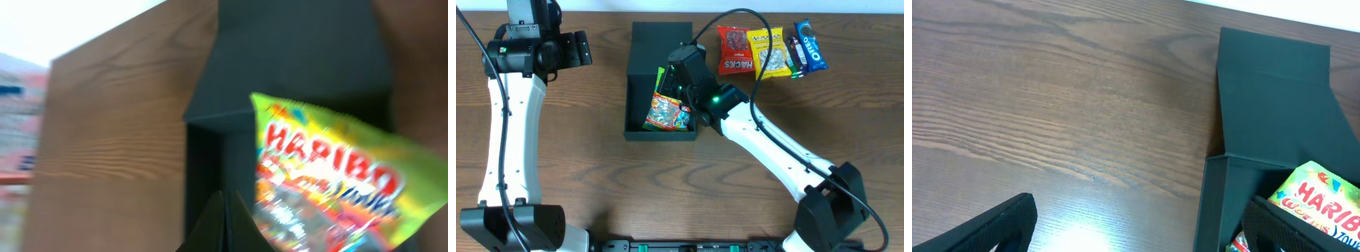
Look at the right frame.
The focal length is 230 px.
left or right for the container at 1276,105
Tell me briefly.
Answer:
Horizontally, the container at 1276,105 is offset from the gripper to the right.
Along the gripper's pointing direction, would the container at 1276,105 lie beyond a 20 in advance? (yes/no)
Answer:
no
